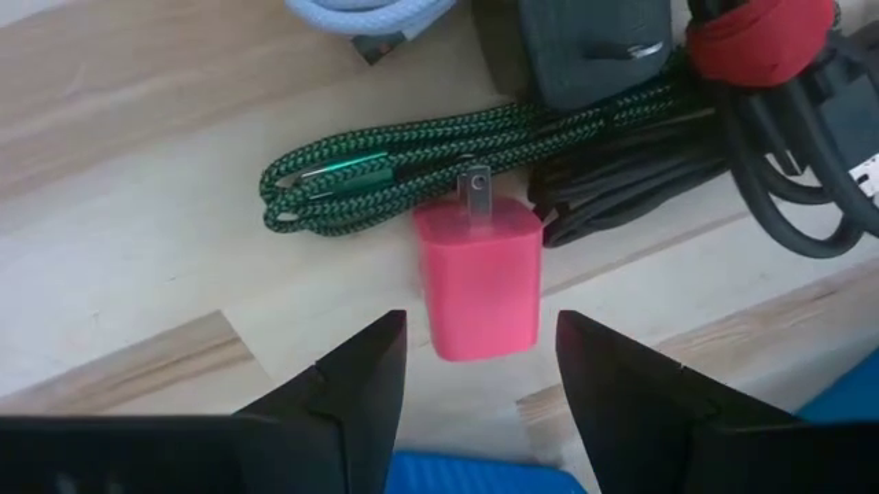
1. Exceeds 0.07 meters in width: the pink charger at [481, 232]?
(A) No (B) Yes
A
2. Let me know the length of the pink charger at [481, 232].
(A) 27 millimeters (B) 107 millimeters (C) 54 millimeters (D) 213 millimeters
C
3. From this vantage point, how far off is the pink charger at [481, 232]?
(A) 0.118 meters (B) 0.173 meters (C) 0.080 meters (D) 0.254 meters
A
